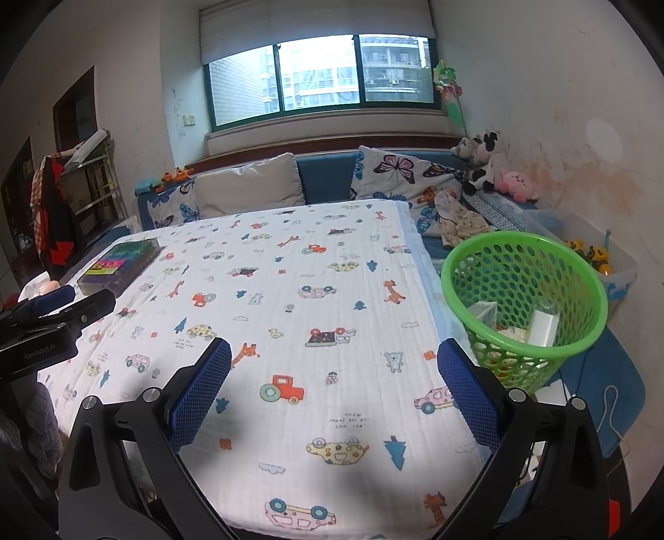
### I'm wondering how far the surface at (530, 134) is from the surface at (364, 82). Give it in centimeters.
143.6 cm

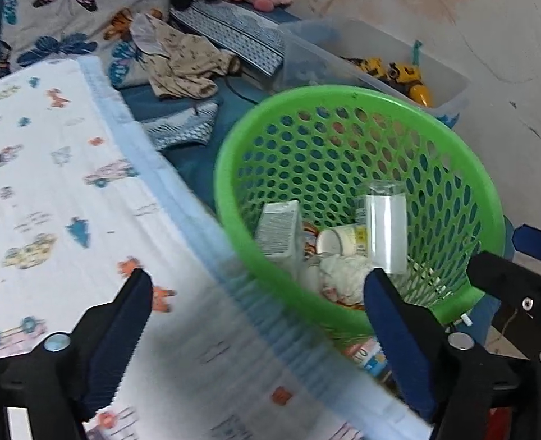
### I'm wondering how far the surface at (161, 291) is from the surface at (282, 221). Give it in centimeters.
17.9 cm

